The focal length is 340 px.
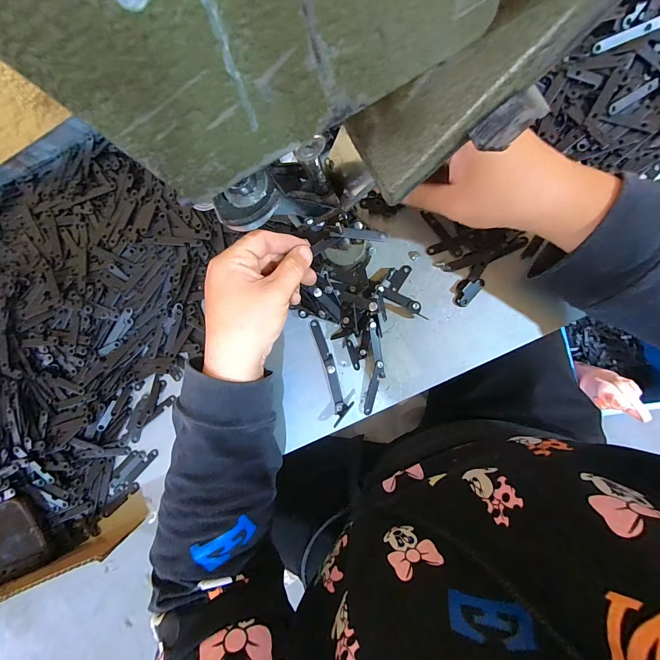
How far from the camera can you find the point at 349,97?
87 mm

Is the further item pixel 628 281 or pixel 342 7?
pixel 628 281

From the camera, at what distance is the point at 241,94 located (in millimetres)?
72

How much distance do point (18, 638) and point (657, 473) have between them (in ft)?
6.872

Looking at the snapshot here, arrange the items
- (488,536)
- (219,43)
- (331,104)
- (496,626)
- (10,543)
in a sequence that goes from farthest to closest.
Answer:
1. (10,543)
2. (488,536)
3. (496,626)
4. (331,104)
5. (219,43)

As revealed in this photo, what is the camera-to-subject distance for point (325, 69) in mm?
76

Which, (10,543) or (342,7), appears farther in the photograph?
(10,543)

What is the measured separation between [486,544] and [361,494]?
18.4 centimetres

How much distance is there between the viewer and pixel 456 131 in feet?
0.416

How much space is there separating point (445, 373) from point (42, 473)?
0.420 metres

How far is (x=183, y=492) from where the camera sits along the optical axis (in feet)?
0.845

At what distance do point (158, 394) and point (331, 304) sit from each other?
20.6 cm

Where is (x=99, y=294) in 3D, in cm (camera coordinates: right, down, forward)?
(-23.9, -3.6, 34.7)

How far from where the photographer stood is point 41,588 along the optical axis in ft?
4.361

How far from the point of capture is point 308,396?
32.7 cm

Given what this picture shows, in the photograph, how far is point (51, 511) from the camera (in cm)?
35.0

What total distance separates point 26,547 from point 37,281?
0.903 ft

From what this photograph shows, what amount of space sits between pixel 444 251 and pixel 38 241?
0.416 m

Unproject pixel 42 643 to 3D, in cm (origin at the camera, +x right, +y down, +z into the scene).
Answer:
(-112.6, 122.7, 131.2)

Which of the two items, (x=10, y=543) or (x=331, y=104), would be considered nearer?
(x=331, y=104)

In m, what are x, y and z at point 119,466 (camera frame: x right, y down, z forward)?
(-0.222, 0.145, 0.354)

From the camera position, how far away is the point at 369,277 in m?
0.318

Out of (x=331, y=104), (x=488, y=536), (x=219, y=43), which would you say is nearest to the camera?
(x=219, y=43)
